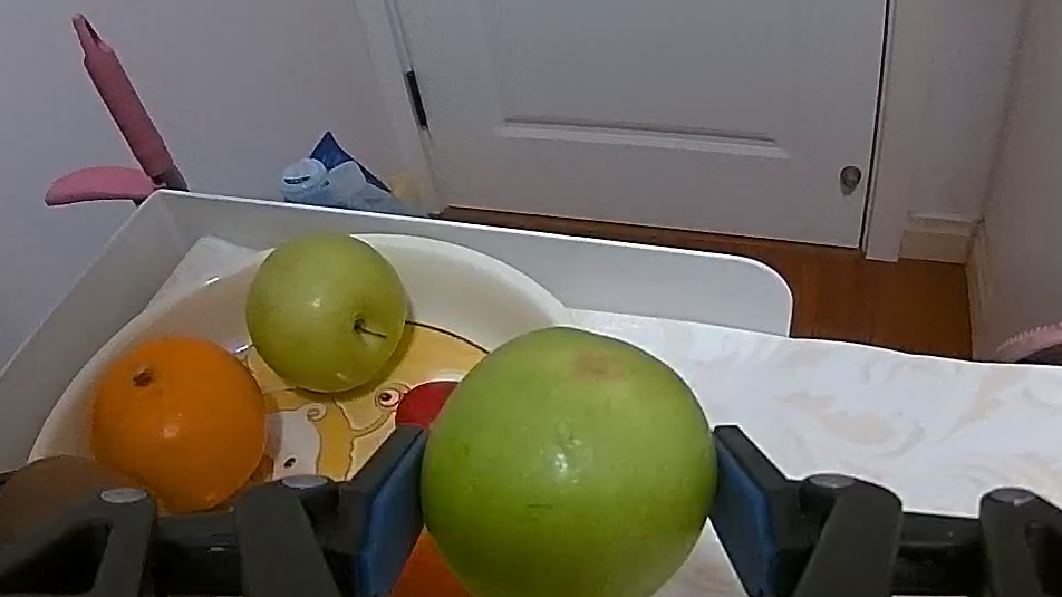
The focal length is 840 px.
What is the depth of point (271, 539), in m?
0.082
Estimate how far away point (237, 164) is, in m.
1.100
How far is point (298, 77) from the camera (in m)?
1.208
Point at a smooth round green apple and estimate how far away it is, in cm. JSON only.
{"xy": [569, 481], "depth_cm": 11.3}
